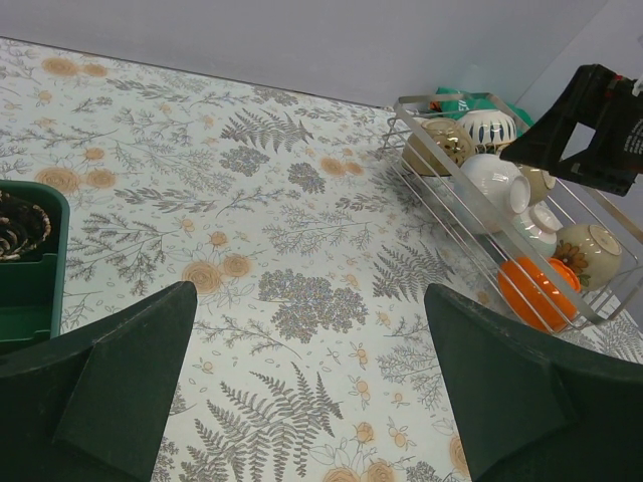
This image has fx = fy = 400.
Estimate how far from the lens the surface at (x=215, y=124) is. Measure in cm.
=> 55.6
the depth at the surface at (x=397, y=327) (cm)?
=> 46.4
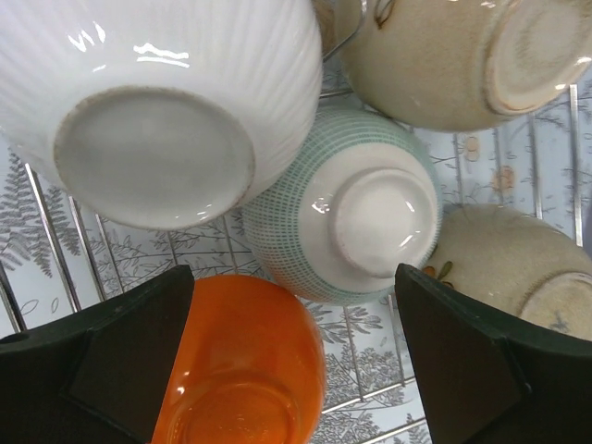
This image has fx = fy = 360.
Estimate how far from the lens the surface at (x=92, y=149) is. Measure in cm.
=> 9.3
the depth at the surface at (x=104, y=239) (cm)?
=> 20.8
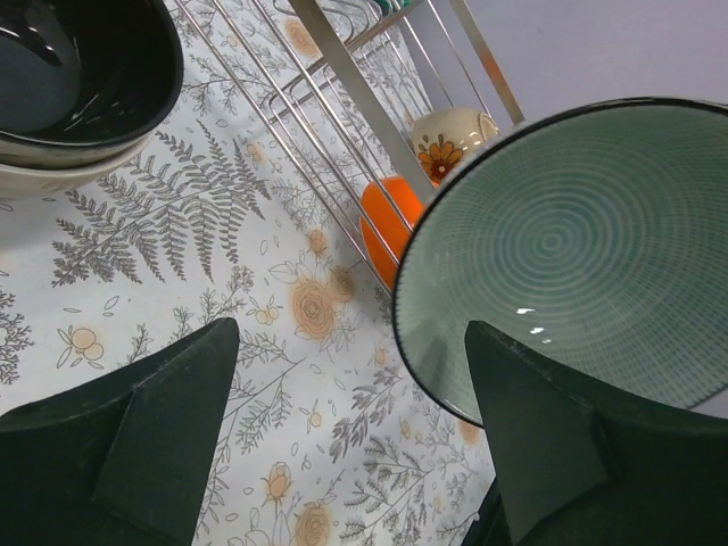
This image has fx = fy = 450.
Estimate how far from the lens the surface at (x=582, y=269) is. Measure in cm.
=> 16.5
the depth at the surface at (x=586, y=294) (cm)?
=> 16.7
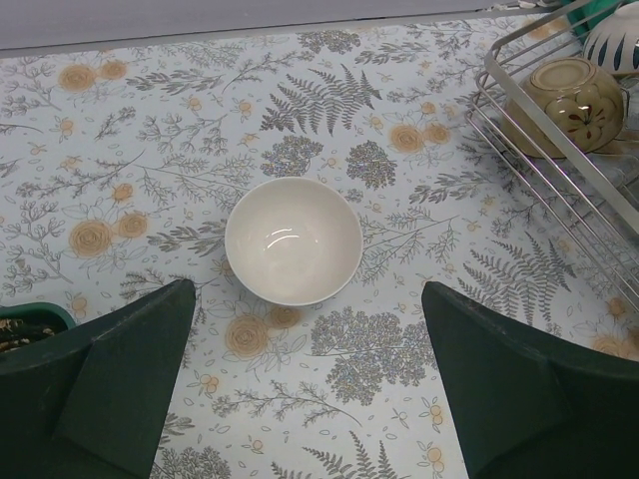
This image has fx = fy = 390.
Estimate how far from the lens the surface at (x=29, y=335) is. Measure in cm.
=> 27.9
the depth at the surface at (x=415, y=360) (cm)?
=> 37.1
